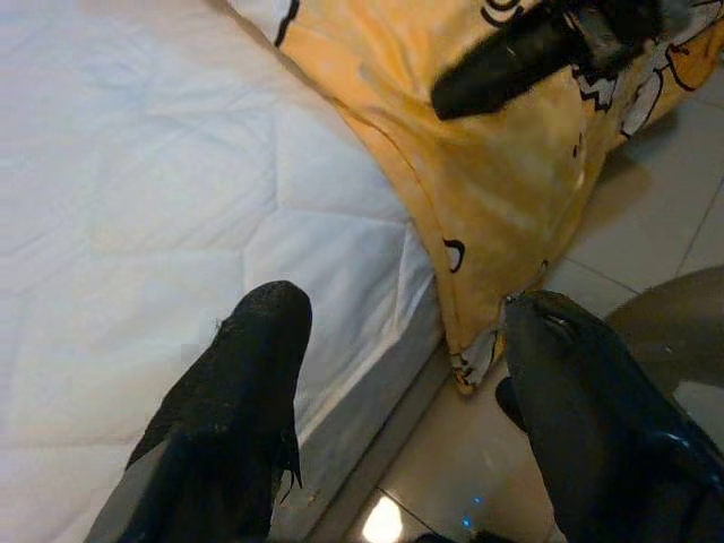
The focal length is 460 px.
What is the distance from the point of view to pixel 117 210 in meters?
0.266

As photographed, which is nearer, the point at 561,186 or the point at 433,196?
the point at 433,196

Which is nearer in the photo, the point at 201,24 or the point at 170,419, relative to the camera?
the point at 170,419

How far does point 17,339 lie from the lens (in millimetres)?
235

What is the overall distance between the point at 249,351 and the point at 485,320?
414 mm

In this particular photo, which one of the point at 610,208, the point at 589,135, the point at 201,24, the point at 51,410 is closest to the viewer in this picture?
the point at 51,410

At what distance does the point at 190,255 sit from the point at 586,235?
785 mm

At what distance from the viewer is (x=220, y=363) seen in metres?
0.071

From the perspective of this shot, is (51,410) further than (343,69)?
No

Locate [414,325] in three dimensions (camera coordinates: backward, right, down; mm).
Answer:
(-374, 38, 46)

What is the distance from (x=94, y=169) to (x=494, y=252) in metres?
0.297

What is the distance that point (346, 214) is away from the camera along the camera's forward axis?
0.953ft

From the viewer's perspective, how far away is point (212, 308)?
25.1 cm

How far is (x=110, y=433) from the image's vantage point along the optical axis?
22.1 centimetres

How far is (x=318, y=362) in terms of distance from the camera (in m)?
0.284

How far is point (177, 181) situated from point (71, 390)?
12.8 cm

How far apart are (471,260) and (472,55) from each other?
7.20 inches

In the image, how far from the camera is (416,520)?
0.699 meters

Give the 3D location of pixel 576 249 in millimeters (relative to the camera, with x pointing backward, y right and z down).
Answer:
(-842, 384, -35)

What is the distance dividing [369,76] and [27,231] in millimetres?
233

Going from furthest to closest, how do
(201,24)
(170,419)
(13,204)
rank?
(201,24) > (13,204) > (170,419)

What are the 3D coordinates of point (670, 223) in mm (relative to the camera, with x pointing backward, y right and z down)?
(-849, 563, -84)

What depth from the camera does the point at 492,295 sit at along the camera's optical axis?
1.399ft
